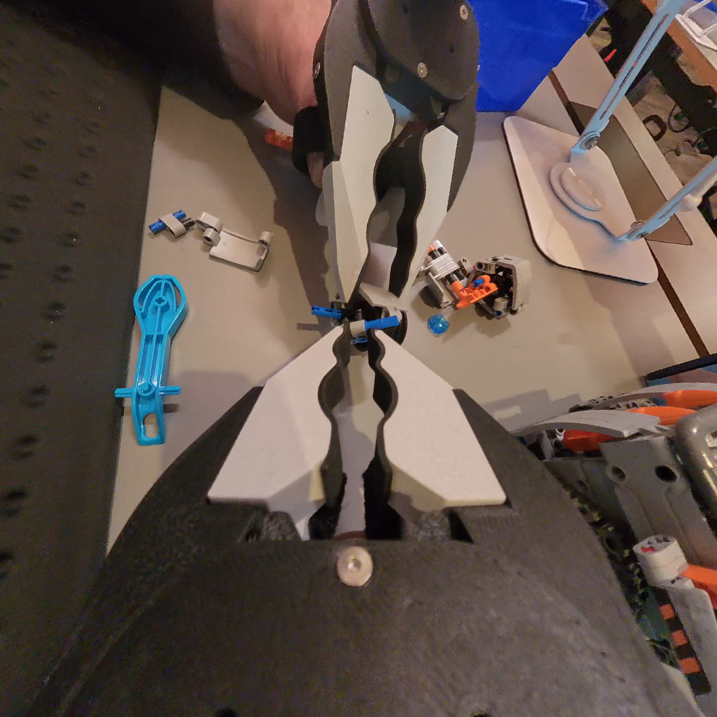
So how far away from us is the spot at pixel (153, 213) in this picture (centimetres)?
About 20.2cm from the camera.
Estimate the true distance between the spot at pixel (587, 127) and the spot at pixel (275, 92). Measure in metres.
It's about 0.368m.
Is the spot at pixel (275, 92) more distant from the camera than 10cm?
Yes.
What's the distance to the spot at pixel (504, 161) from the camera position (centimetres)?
Roughly 34.2cm.
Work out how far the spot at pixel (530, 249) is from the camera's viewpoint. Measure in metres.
About 0.299m.
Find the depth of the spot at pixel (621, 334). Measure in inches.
Its depth is about 11.4in.
